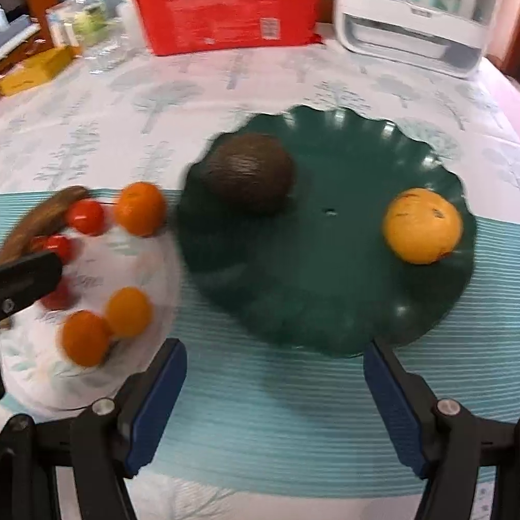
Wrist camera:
Q1. A list of the two items meant to run from left to right was accidentally written right to left. Which item heads that mistaken list, the browned banana or the brown avocado?
Options: the browned banana | the brown avocado
A1. the brown avocado

Q2. If a text caption were centered exactly between the yellow-orange citrus and the browned banana, on which side of the caption would the browned banana be: right or left?
Options: left | right
A2. left

Q3. Would light from a torch held at the yellow-orange citrus have to travel right or left across the picture to reach the brown avocado?
Options: left | right
A3. left

Q4. To centre the white floral plate at pixel (67, 385), which direction would be counterproductive to pan, left or right?
Options: right | left
A4. right

Q5. If I push the white floral plate at pixel (67, 385) from its left side, will it move away from the centre or toward the centre of the photo?
Options: away from the centre | toward the centre
A5. toward the centre

